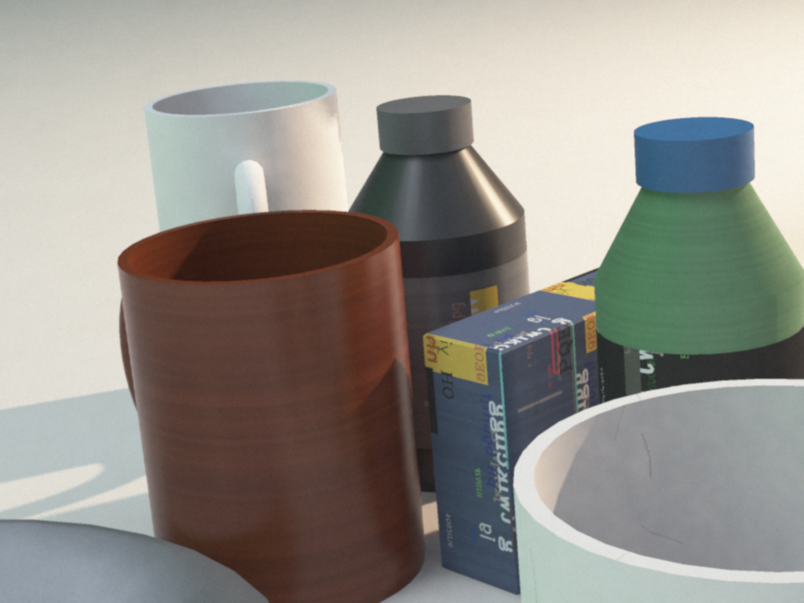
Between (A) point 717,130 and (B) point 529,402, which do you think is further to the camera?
(B) point 529,402

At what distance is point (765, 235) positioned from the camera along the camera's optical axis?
41.1 cm

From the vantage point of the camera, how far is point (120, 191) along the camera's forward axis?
3.284 ft

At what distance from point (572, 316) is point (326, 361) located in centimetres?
7.2

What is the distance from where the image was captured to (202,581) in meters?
0.43

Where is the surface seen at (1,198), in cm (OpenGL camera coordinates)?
(-24.4, 6.3, -100.9)

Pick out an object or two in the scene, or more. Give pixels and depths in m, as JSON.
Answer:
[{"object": "mug", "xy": [278, 400], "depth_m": 0.429}]

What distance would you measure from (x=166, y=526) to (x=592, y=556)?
25.5cm

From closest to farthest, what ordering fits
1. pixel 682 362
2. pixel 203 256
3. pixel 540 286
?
pixel 682 362 → pixel 203 256 → pixel 540 286

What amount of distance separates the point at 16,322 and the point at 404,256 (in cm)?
30.2

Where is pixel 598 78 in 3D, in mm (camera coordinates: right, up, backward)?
(148, 168, -1247)

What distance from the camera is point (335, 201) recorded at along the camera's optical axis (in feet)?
1.94

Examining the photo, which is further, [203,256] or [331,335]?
[203,256]

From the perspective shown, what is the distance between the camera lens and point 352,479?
0.44 meters

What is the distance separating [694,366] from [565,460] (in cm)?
15.1

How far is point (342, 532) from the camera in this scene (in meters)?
0.44

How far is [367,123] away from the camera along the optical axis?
114.8 cm

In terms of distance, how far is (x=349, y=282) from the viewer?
42.9cm
